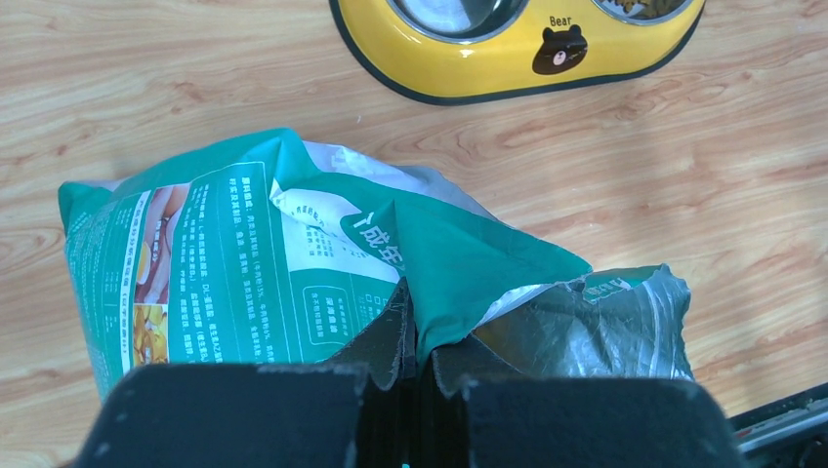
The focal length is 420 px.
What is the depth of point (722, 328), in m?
0.465
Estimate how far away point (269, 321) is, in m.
0.189
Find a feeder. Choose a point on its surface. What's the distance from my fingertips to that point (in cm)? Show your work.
Where the fingertips would meet: at (417, 287), depth: about 14.9 cm
Feeder: at (469, 82), depth: about 38.1 cm
Ahead = object depth - fingertip depth = 38.1 - 14.9 = 23.2 cm
Right of the fingertips: about 4.4 cm
Down from the fingertips: about -15.8 cm
Straight-line distance = sqrt(ahead^2 + right^2 + down^2) = sqrt(23.2^2 + 4.4^2 + (-15.8)^2) = 28.4 cm
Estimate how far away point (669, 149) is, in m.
0.440
